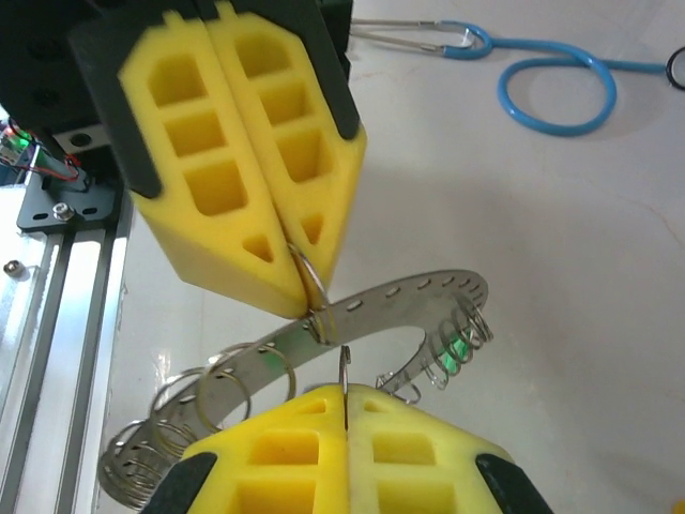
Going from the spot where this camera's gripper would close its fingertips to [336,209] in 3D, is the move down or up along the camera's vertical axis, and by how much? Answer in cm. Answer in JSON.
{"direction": "up", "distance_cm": 4.4}

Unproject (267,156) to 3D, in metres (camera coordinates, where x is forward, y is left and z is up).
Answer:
(0.087, 0.015, 0.021)

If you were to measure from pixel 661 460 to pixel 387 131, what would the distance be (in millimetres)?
304

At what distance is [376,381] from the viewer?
0.838 ft

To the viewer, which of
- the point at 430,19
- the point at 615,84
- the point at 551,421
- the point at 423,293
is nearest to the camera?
the point at 423,293

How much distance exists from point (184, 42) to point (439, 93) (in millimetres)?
370

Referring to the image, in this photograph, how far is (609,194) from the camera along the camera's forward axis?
343 millimetres

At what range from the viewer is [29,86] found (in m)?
0.104

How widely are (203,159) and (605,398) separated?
0.898 feet

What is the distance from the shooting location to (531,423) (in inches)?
9.60

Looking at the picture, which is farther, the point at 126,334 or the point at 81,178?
the point at 81,178

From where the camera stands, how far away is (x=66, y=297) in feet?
0.932

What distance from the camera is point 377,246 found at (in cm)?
31.1

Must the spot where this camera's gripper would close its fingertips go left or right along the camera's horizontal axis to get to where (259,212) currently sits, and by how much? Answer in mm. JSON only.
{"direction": "left", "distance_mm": 18}

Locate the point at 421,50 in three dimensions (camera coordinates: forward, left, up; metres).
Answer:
(0.451, -0.087, 0.222)

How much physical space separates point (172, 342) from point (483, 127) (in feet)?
1.042

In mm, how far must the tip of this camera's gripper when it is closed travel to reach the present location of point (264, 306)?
29

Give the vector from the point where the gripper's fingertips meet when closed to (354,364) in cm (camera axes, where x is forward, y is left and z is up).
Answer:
(16.8, -0.8, -3.3)

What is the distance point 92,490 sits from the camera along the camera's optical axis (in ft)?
0.726

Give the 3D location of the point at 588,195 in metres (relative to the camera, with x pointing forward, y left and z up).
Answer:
(0.342, -0.203, 0.050)

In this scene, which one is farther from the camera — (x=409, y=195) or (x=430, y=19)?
(x=430, y=19)

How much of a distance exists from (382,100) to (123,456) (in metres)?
0.371

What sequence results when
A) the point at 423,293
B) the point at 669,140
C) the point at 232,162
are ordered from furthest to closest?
the point at 669,140 > the point at 423,293 > the point at 232,162

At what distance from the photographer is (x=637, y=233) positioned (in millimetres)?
322

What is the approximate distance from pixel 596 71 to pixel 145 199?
491mm

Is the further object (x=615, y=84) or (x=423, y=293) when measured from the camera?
(x=615, y=84)

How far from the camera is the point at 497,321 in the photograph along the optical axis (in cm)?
27.9
